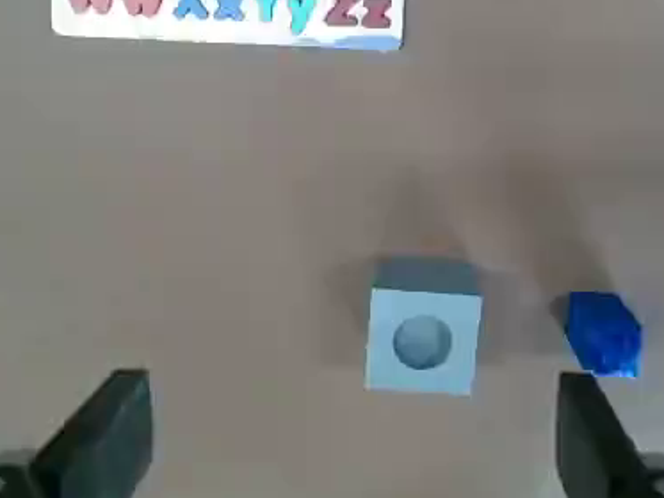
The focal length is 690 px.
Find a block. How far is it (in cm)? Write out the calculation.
Position in the image: (424, 340)
Endpoints: (420, 392), (429, 257)
Apparent size = √((429 - 420)² + (392 - 257)²) = 135 px
Physical size ≈ 11.7 cm
Distance from the camera = focal length × physical size / apparent size = 690 × 11.7 / 135 = 59.8 cm
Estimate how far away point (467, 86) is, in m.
0.60
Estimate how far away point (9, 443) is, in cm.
68.0
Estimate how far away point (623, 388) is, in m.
0.66
